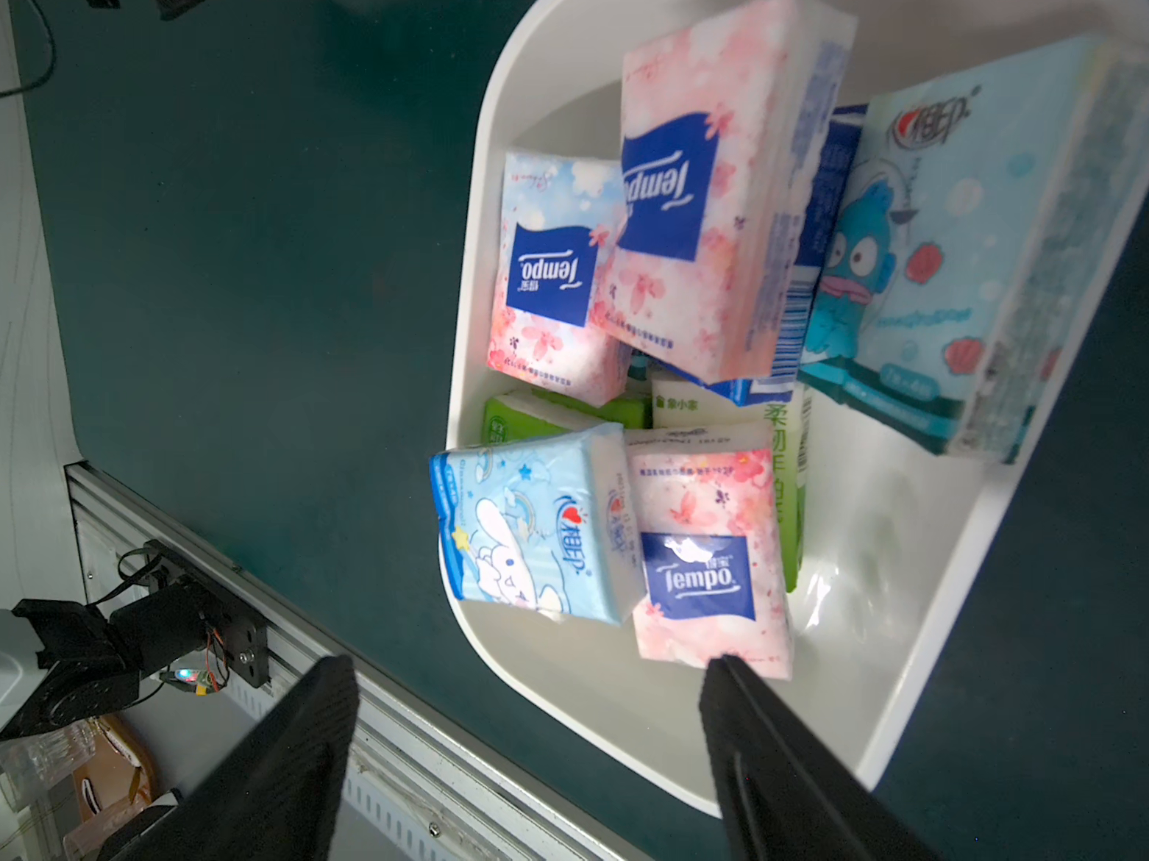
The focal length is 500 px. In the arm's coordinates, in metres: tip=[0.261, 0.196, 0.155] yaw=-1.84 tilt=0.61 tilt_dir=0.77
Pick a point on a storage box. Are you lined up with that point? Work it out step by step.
Storage box: at (559, 712)
Going straight down, the gripper lands at: (662, 535)
Error right in the image ≈ -0.037 m
Error up in the image ≈ -0.080 m
Image right, in the arm's axes = (cos(yaw), sin(yaw)) = (cos(-1.84), sin(-1.84)) = (-0.266, -0.964)
Image up, in the arm's axes = (-sin(yaw), cos(yaw)) = (0.964, -0.266)
Move = error right × image right + error up × image up = -0.037 × (-0.266, -0.964) + (-0.080) × (0.964, -0.266) = (-0.067, 0.057) m
Goal = tip + move = (0.261, 0.196) + (-0.067, 0.057) = (0.194, 0.253) m
Distance to move = √((-0.067)² + 0.057²) = 0.088 m
Lined up (within 0.02 m)? 0.088 ≥ 0.02, so no
